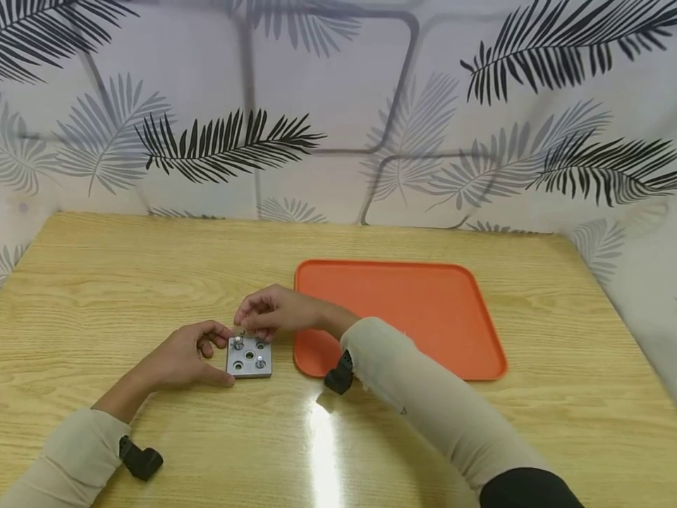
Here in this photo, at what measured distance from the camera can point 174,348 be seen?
42.5cm

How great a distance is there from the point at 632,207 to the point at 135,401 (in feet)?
2.539

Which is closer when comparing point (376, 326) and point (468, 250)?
point (376, 326)

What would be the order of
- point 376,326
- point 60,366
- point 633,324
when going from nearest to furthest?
point 376,326
point 60,366
point 633,324

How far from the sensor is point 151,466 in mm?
385

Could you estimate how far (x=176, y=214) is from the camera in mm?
656

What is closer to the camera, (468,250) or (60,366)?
(60,366)

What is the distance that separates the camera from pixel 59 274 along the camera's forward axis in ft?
1.819

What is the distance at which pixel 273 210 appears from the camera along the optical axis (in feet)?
2.165

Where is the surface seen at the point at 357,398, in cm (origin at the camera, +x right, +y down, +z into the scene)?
(2.5, 21.2, 48.8)

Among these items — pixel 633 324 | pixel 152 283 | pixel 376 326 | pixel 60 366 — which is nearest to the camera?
pixel 376 326

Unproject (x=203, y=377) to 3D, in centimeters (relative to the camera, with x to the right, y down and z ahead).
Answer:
(-16.8, 17.1, 43.8)

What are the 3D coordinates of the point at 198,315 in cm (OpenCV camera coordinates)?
(-21.4, 10.4, 54.1)

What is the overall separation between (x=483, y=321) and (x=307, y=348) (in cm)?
27.6

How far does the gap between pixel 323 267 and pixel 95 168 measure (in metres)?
0.406

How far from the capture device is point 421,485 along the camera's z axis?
437mm

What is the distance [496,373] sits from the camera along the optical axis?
1.774 ft

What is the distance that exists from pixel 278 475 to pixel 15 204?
60.0cm

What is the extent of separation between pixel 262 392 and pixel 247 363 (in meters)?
0.047

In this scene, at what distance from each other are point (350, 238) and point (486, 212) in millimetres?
249

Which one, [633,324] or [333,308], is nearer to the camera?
[333,308]

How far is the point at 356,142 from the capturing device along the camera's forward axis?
535 mm

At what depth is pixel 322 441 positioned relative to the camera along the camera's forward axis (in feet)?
1.484
